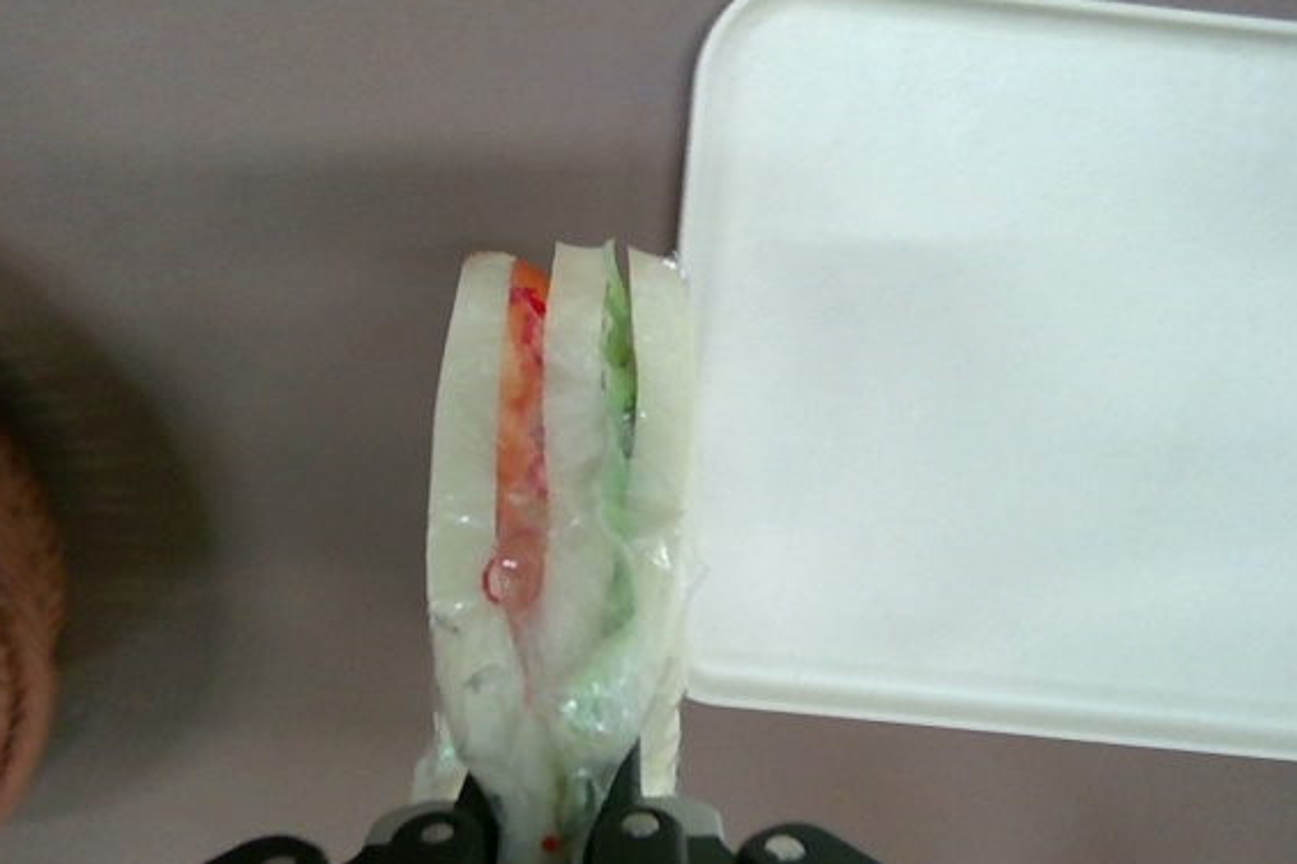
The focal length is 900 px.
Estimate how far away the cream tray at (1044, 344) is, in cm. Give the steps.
Physical size ≈ 27.5 cm
Edge pixels: (1022, 733), (1094, 3)
Apparent size = √((1094 − 1022)² + (733 − 3)²) = 734 px
Depth = focal length × physical size / apparent size = 900 × 27.5 / 734 = 33.7 cm
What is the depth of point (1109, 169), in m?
0.29
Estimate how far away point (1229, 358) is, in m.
0.31
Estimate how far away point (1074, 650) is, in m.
0.36
